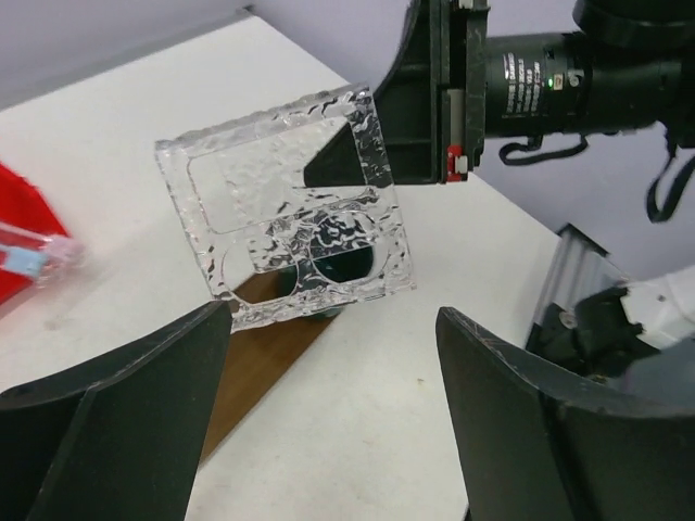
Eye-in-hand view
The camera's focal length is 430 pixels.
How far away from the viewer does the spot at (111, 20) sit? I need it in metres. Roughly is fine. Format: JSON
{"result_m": 0.60}
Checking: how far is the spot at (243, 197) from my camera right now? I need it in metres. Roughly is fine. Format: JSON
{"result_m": 0.19}
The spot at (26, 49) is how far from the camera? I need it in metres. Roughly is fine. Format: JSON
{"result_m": 0.53}
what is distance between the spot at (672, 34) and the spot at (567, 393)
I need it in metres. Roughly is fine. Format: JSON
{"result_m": 0.22}
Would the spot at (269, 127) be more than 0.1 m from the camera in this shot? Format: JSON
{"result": true}
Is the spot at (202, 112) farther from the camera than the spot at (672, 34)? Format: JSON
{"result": true}
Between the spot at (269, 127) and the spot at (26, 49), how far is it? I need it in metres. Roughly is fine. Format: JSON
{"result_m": 0.54}
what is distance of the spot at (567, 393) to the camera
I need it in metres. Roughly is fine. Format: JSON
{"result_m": 0.07}
